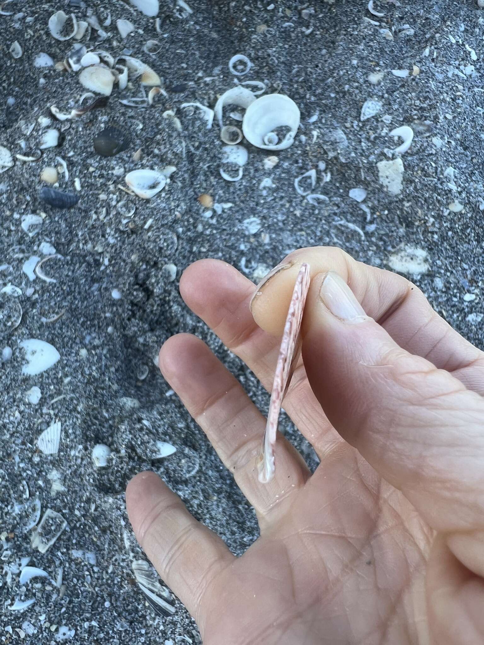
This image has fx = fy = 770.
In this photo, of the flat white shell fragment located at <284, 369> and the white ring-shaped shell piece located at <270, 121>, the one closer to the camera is the flat white shell fragment.
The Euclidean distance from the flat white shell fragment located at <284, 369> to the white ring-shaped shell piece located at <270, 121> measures 6 in.
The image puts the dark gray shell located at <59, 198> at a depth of 13 in.
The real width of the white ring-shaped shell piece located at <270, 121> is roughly 1 in.
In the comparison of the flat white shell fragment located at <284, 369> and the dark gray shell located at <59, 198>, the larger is the flat white shell fragment.
